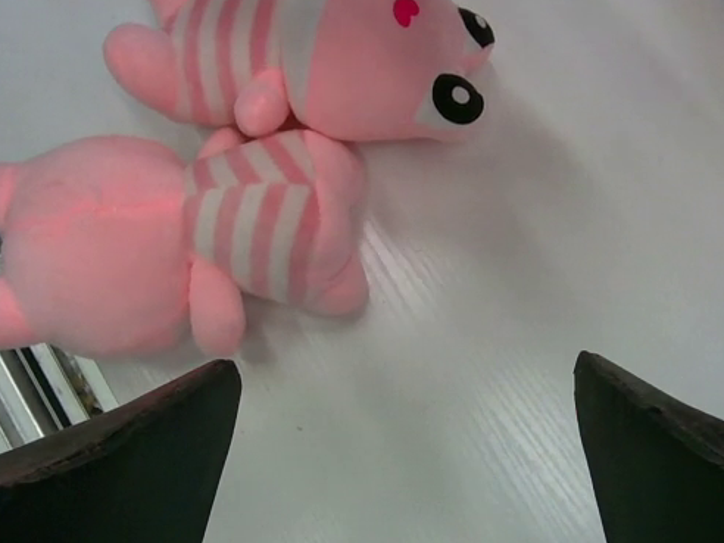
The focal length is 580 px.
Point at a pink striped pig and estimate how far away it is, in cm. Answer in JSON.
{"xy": [355, 47], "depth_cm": 27.6}
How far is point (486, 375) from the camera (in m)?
0.330
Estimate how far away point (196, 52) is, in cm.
29.7
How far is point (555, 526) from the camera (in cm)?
31.5
